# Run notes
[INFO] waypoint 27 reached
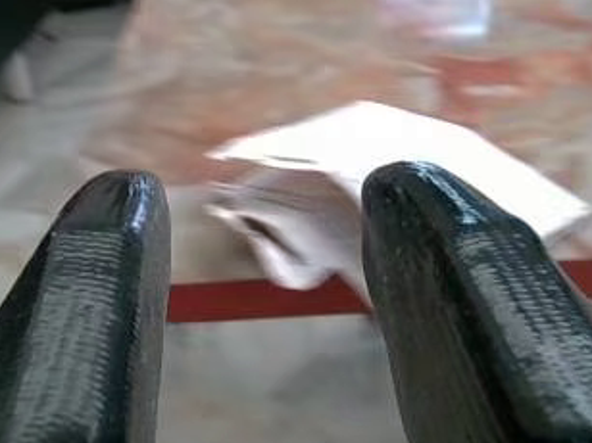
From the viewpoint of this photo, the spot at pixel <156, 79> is 407 millimetres away.
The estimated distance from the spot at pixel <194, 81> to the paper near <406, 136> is 135 millimetres.
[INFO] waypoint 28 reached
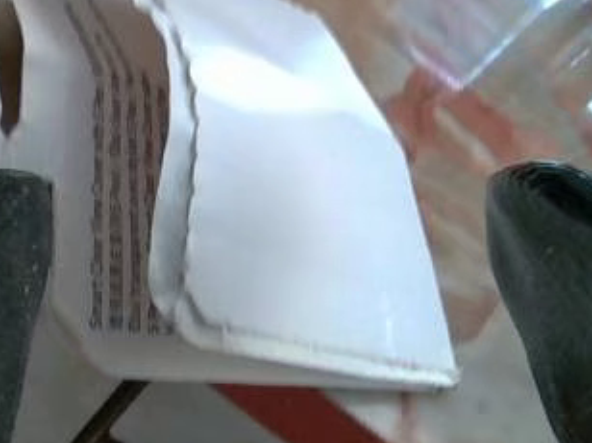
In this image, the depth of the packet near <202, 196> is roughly 124 millimetres.
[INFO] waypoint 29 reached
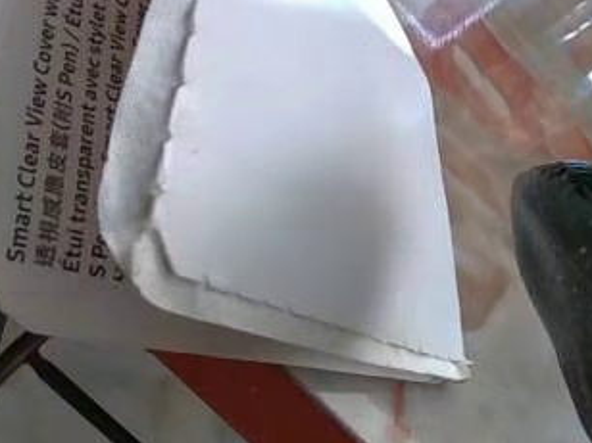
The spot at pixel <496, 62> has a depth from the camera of 232 millimetres.
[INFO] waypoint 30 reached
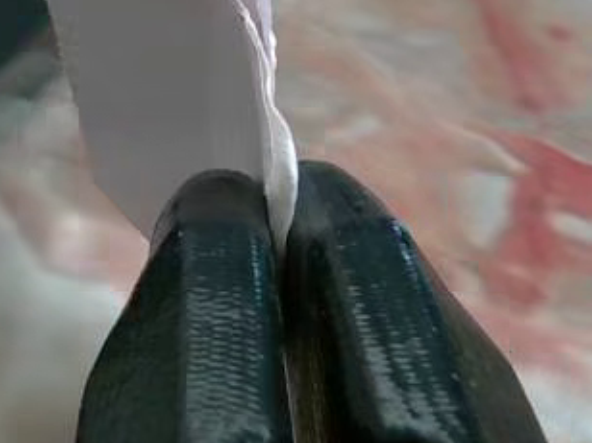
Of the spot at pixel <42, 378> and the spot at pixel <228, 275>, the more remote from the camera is the spot at pixel <42, 378>.
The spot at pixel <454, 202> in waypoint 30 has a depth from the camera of 247 millimetres.
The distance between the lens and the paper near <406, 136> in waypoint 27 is 314 millimetres.
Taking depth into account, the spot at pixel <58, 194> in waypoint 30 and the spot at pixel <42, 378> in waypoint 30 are 72 millimetres apart.
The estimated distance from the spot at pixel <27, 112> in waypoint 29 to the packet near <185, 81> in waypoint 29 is 16 millimetres.
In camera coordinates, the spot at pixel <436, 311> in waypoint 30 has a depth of 68 millimetres.
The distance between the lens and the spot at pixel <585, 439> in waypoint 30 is 188 millimetres.
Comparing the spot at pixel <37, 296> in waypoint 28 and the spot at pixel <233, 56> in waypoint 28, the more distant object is the spot at pixel <233, 56> in waypoint 28.
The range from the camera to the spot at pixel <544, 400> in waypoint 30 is 196 millimetres.
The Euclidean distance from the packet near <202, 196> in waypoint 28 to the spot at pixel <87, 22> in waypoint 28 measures 51 millimetres.
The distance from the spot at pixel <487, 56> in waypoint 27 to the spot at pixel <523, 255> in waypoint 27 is 344 millimetres.
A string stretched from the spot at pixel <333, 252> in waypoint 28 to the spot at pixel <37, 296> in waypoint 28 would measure 67 millimetres.
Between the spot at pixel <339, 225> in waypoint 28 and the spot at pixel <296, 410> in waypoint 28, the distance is 38 millimetres.
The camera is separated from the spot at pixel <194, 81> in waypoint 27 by 401 millimetres.
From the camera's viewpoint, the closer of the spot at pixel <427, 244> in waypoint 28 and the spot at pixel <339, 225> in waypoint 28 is the spot at pixel <339, 225> in waypoint 28.
